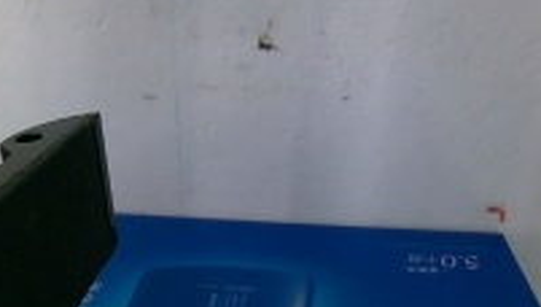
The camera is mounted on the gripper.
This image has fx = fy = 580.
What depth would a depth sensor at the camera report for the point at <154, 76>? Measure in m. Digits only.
0.264
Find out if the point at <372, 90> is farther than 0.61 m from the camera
No.
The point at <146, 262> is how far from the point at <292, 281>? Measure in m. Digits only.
0.061
